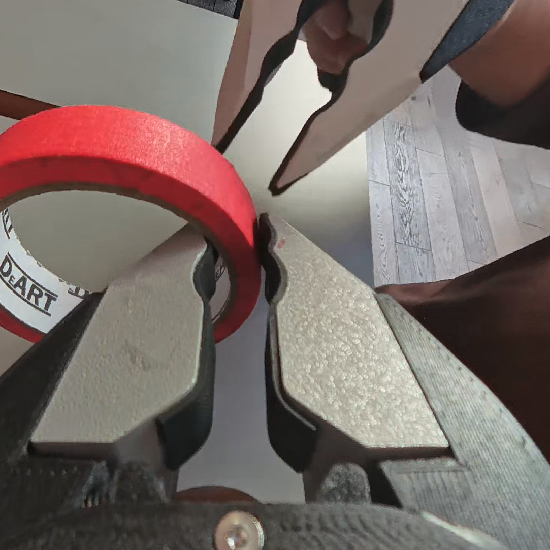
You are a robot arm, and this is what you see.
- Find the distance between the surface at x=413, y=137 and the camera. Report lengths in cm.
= 205.8
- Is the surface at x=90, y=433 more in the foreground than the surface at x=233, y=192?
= yes
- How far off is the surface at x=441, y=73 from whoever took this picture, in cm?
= 244.6
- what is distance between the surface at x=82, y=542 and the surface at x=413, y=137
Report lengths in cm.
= 224.5
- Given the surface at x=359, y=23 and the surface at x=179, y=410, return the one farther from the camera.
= surface at x=359, y=23
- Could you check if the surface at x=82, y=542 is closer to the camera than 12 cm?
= yes
